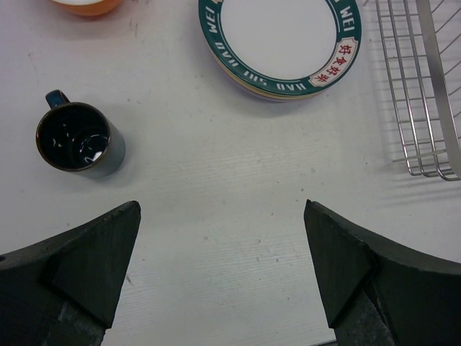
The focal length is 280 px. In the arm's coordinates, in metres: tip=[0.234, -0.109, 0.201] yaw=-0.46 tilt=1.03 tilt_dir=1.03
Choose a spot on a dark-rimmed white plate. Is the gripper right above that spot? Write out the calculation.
Dark-rimmed white plate: pixel (281, 40)
Going straight down, the gripper lands at: (202, 223)
Offset right in the picture ≈ 0.088 m
Offset up in the picture ≈ 0.222 m
Picture right, in the arm's axes = (cos(yaw), sin(yaw)) = (cos(-0.46), sin(-0.46)) = (0.896, -0.444)
Picture up, in the arm's axes = (-sin(yaw), cos(yaw)) = (0.444, 0.896)
Move = offset right · picture right + offset up · picture up = 0.088 · (0.896, -0.444) + 0.222 · (0.444, 0.896) = (0.177, 0.160) m
Goal = tip + move = (0.234, -0.109) + (0.177, 0.160) = (0.411, 0.051) m
Length of the move = √(0.177² + 0.160²) = 0.239 m
Lined up (within 0.02 m)? 0.239 ≥ 0.02, so no
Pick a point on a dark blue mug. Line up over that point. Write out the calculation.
Dark blue mug: pixel (78, 138)
Going straight down, the gripper lands at: (202, 223)
Offset right in the picture ≈ -0.139 m
Offset up in the picture ≈ 0.091 m
Picture right, in the arm's axes = (cos(yaw), sin(yaw)) = (cos(-0.46), sin(-0.46)) = (0.896, -0.444)
Picture up, in the arm's axes = (-sin(yaw), cos(yaw)) = (0.444, 0.896)
Move = offset right · picture right + offset up · picture up = -0.139 · (0.896, -0.444) + 0.091 · (0.444, 0.896) = (-0.084, 0.143) m
Goal = tip + move = (0.234, -0.109) + (-0.084, 0.143) = (0.150, 0.034) m
Length of the move = √((-0.084)² + 0.143²) = 0.166 m
Lined up before the move (within 0.02 m)? 0.166 ≥ 0.02, so no
